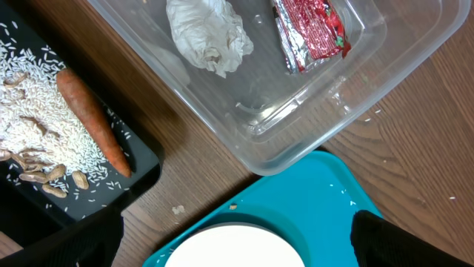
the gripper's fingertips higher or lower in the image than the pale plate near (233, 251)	Higher
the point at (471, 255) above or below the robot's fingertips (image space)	Below
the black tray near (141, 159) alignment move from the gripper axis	Left: 11.2 cm, then down: 7.6 cm
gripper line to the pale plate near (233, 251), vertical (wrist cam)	Down: 19.4 cm
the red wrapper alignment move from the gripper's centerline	Right: 6.7 cm, then up: 6.1 cm
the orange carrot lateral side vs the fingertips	Left
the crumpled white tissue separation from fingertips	16.8 cm
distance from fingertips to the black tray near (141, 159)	21.5 cm
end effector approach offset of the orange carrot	15.3 cm
